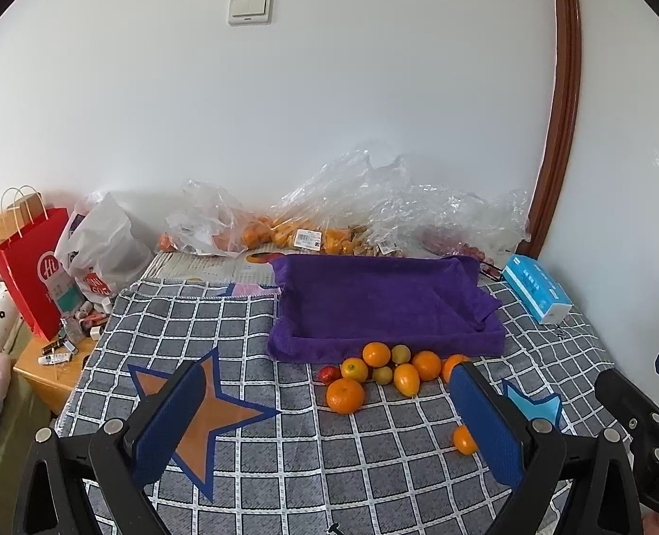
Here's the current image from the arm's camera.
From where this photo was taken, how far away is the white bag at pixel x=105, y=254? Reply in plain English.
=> It's roughly 19.1 in from the lens.
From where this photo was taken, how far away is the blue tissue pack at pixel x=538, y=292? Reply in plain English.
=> It's roughly 17.6 in from the lens.
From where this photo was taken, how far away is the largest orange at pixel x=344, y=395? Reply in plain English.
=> It's roughly 11.4 in from the lens.
